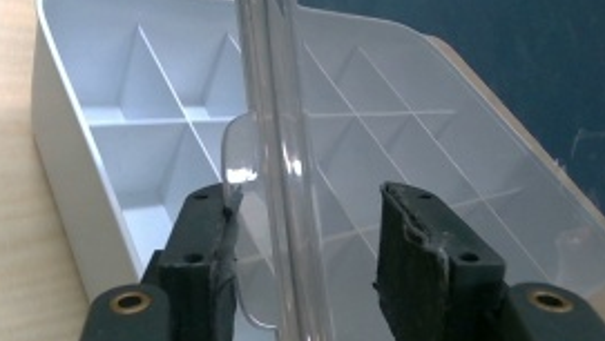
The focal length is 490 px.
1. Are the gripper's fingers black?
Yes, they are black.
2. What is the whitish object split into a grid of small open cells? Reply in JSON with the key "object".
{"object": "compartment box"}
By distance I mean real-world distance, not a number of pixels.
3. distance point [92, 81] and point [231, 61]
approx 8.4 centimeters
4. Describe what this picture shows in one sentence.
A gripper with two black fingers is positioned over a pale box divided into compartments, with a clear plastic piece running upright between the fingers.
